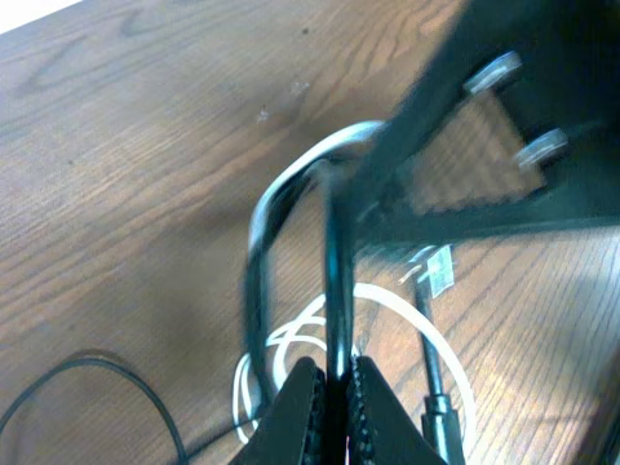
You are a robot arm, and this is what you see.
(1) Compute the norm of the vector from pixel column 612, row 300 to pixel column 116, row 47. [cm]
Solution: 59.6 centimeters
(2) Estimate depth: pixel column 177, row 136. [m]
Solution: 0.441 meters
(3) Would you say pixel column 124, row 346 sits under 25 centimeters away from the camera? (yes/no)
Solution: no
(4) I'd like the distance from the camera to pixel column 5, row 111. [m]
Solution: 0.445 meters
